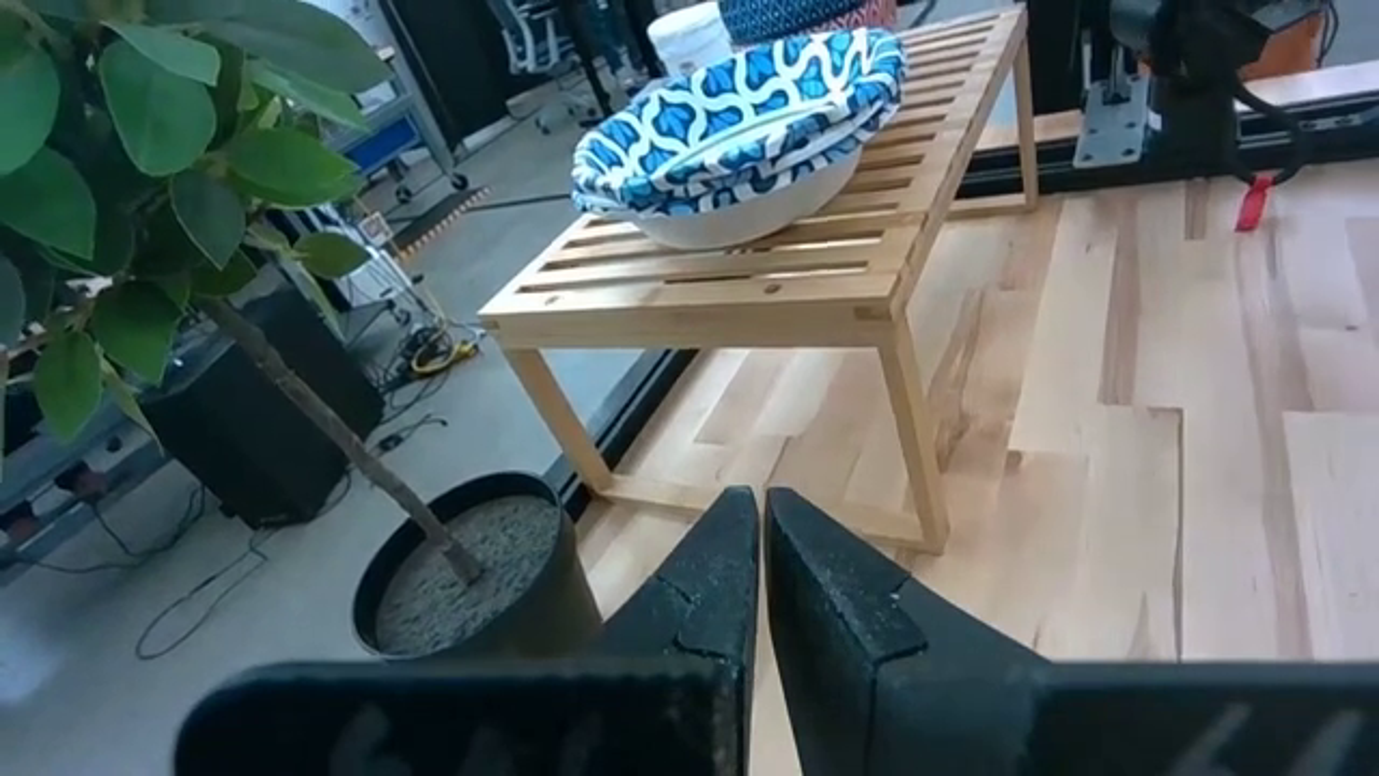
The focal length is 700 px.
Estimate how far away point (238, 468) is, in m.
2.211
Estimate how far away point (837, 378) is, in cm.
52.7
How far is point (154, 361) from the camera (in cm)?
20.0
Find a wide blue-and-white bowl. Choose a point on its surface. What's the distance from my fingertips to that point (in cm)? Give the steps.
Where the fingertips would meet: at (760, 516), depth ≈ 11.0 cm
Wide blue-and-white bowl: at (778, 89), depth ≈ 42.3 cm
Ahead = object depth − fingertip depth = 42.3 − 11.0 = 31.3 cm
Right of the fingertips ≈ 4.0 cm
Down from the fingertips ≈ -20.5 cm
Straight-line distance = √(ahead² + right² + down²) = √(31.3² + 4.0² + (-20.5)²) = 37.6 cm
